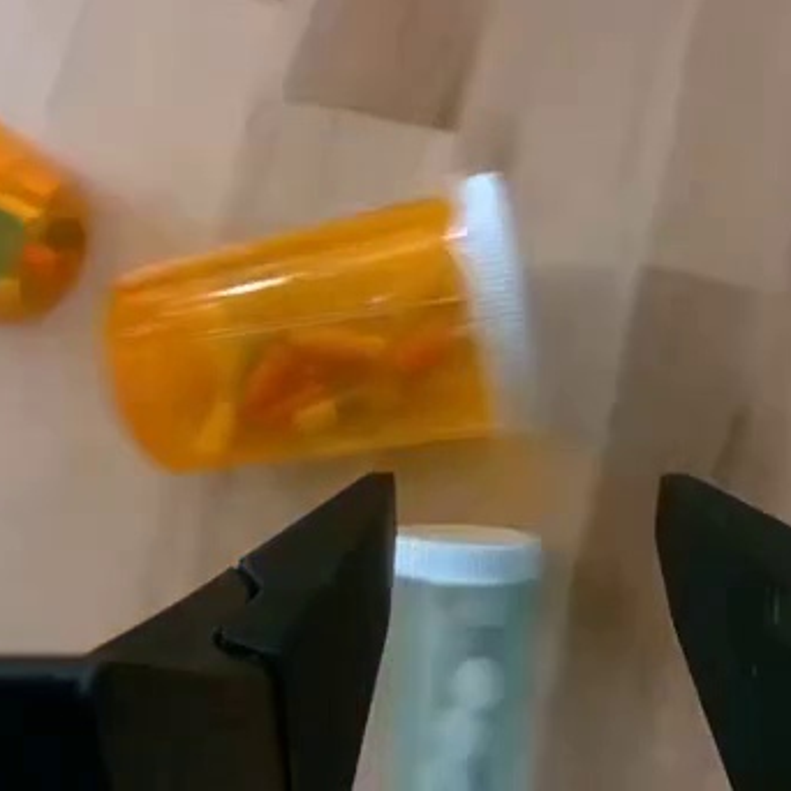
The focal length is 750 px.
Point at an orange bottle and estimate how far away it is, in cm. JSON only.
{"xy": [324, 341], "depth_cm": 12.3}
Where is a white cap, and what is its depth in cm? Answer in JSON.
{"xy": [454, 556], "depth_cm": 12.9}
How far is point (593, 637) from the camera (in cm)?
14.6
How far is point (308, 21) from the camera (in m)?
0.163
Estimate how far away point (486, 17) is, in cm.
16.1
